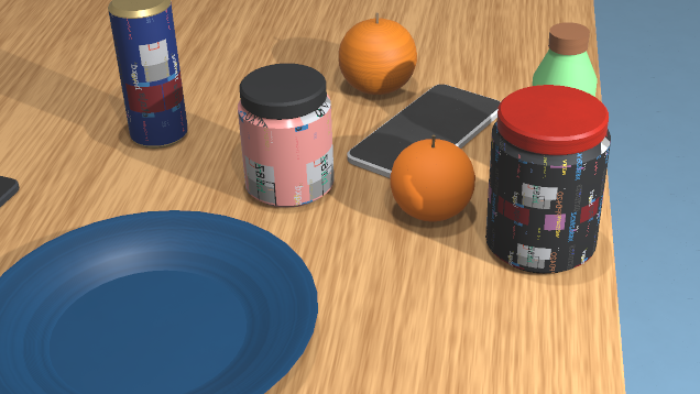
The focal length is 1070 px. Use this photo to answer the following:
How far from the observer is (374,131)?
3.135 ft

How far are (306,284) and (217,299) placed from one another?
69 mm

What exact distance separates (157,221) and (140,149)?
148 millimetres

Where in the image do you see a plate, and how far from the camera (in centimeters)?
(142, 326), 75.4 centimeters

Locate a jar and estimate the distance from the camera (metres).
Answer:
[286,134], 0.830 metres

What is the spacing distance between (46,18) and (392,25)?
0.43m

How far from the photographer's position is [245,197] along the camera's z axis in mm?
890

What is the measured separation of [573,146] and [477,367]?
0.16 m

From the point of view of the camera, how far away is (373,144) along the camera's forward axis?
937 millimetres

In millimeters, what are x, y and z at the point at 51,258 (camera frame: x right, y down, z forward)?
(-225, 46, 798)

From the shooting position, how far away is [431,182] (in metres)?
0.81

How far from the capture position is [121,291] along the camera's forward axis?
787 mm

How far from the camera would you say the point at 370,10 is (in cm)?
118.3

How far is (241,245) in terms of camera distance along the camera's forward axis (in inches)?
31.81

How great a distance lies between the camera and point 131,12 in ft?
2.90

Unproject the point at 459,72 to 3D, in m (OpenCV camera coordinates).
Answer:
(0.108, -0.123, 1.059)
